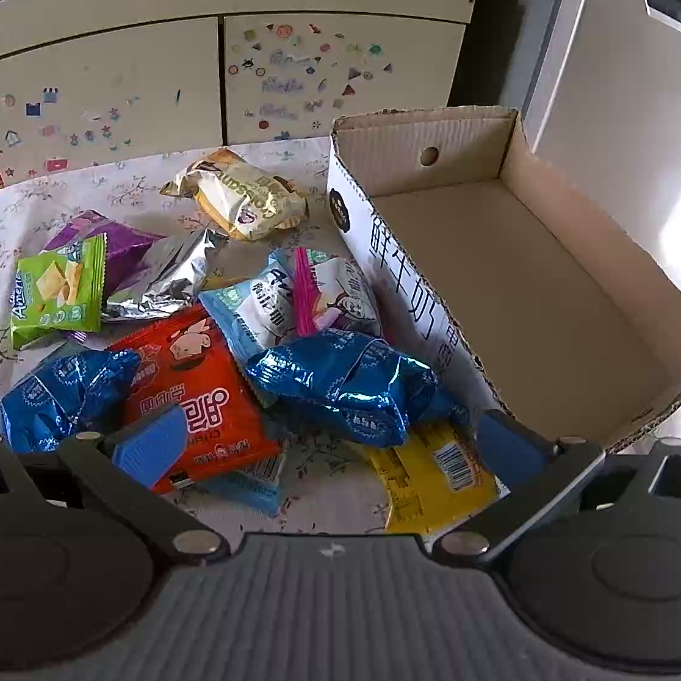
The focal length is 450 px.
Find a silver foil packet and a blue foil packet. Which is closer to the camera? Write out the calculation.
Silver foil packet: at (165, 278), depth ≈ 27.0 cm
Blue foil packet: at (355, 385), depth ≈ 20.5 cm
Depths: 20.5 < 27.0
Closer to the camera: blue foil packet
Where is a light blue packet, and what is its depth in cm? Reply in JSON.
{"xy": [248, 486], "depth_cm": 22.4}
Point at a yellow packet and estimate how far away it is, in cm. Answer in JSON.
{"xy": [431, 476], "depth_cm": 21.8}
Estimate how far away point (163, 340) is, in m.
0.254
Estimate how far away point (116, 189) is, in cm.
40.8
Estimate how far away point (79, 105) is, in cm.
37.7
